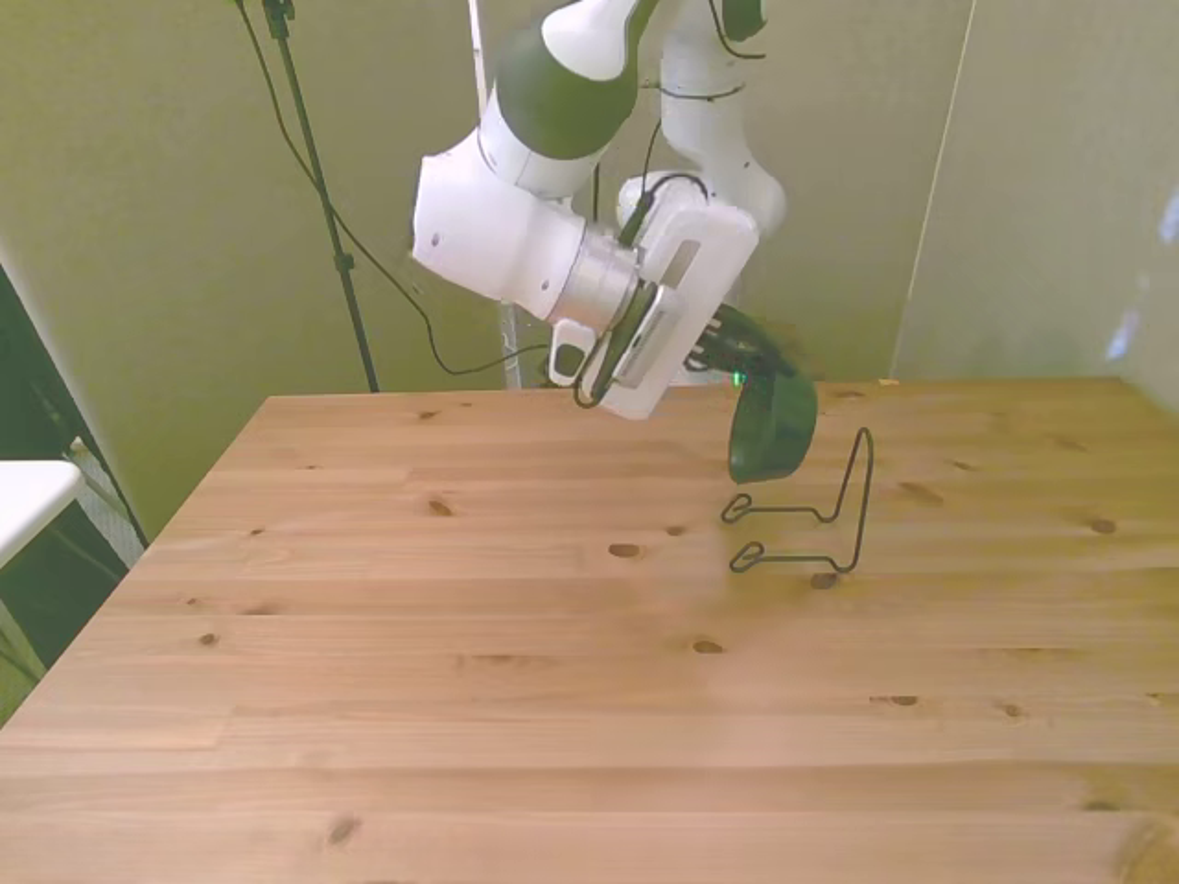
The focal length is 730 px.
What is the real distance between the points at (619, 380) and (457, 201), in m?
0.20
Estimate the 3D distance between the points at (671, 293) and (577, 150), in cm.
13.2
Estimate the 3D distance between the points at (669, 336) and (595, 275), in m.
0.09
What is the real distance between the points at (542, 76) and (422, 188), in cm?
11.5
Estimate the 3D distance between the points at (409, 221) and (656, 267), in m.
0.19
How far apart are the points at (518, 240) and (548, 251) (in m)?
0.02
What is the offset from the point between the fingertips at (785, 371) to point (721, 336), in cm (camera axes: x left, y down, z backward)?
6.3, -2.6, 3.4
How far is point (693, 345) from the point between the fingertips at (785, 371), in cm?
9.2
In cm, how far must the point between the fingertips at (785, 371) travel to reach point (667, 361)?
11.1
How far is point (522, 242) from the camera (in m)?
0.54
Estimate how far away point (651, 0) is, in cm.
55.6
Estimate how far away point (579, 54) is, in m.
0.48
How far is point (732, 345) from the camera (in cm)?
61.6
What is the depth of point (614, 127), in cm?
51.1
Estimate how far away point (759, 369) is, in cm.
63.0
